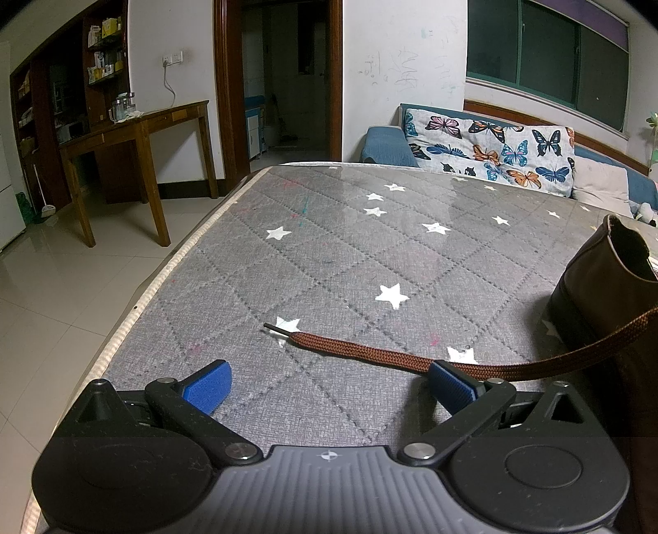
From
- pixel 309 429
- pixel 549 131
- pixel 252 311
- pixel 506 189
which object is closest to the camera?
pixel 309 429

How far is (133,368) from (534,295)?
11.59 inches

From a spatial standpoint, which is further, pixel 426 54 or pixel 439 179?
pixel 426 54

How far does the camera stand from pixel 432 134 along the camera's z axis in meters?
1.482

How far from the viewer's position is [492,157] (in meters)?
1.466

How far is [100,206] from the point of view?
236.4 cm

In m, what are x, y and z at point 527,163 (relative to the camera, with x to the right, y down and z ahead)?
(1.169, -0.750, 1.432)

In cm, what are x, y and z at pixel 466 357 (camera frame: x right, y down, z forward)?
(8.0, 4.0, 16.5)

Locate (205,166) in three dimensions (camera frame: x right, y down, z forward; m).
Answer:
(-0.958, -0.943, 2.060)

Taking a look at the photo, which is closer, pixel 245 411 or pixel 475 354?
pixel 245 411

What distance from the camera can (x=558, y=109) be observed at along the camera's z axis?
1767 mm

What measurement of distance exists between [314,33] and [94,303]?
370.7 centimetres

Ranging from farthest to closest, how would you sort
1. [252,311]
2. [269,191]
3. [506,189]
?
[506,189], [269,191], [252,311]

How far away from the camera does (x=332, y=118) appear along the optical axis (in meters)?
1.764

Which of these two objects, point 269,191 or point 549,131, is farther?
point 549,131

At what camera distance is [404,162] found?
43.49 inches

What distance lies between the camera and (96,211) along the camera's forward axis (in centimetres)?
228.1

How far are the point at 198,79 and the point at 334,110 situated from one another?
3.352 ft

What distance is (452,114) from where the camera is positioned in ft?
4.881

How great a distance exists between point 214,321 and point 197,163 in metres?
2.305

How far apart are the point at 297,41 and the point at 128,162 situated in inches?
99.69

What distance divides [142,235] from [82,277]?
53.3 cm

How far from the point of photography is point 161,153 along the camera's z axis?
6.589 ft
